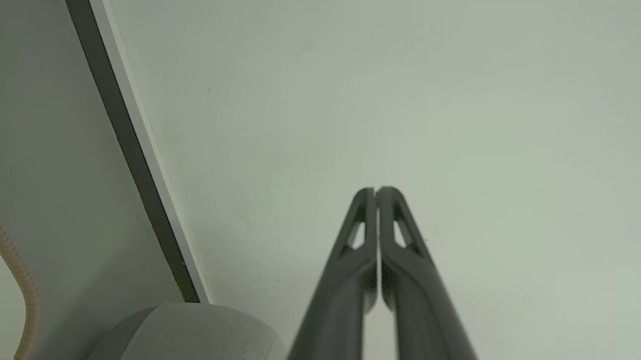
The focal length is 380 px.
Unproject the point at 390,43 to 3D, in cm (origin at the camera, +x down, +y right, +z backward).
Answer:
(-21.6, 11.1, -57.9)

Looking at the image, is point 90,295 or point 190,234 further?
point 190,234

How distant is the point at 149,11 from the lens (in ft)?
2.006

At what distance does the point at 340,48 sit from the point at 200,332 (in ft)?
1.719

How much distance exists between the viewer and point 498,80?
0.584 meters

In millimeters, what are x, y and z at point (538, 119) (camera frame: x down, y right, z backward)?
(-105, 377, -609)

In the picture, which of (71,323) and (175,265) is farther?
(175,265)

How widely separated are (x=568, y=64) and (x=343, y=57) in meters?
0.363

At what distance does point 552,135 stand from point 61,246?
0.839 metres

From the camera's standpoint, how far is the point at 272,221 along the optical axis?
82.3cm

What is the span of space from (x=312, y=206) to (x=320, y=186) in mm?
55

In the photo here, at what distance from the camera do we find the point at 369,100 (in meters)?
0.637

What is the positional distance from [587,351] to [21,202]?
4.179 feet

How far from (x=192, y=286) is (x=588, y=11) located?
0.980 metres

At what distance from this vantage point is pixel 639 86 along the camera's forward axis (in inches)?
21.55

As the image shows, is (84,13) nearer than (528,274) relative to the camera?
Yes

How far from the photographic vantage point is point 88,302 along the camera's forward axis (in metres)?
0.702

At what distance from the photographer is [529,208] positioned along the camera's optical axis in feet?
2.340

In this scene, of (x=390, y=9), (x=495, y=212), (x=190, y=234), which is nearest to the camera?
(x=390, y=9)

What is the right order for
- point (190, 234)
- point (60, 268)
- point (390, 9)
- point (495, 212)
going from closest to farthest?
point (390, 9), point (60, 268), point (495, 212), point (190, 234)

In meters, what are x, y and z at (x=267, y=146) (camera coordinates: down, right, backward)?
(-0.063, -0.095, -0.719)

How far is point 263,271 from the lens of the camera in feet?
3.011

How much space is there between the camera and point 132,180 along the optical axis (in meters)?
0.808
